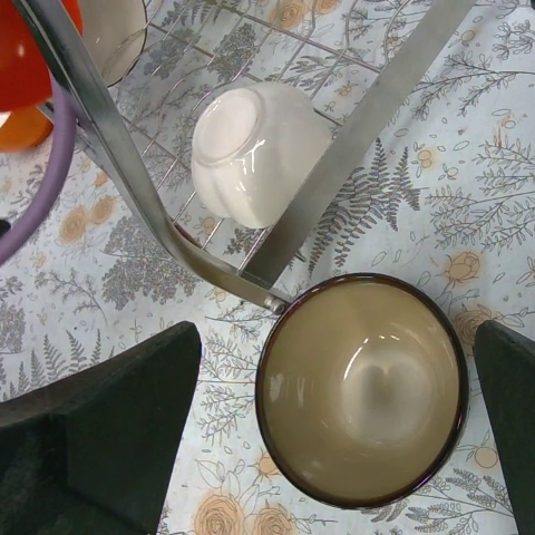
the small white bowl located at [260, 133] breadth - 7.5 centimetres
depth of the small brown bowl located at [362, 379] - 28.6 centimetres
range to the small white bowl located at [260, 133] - 27.5 centimetres
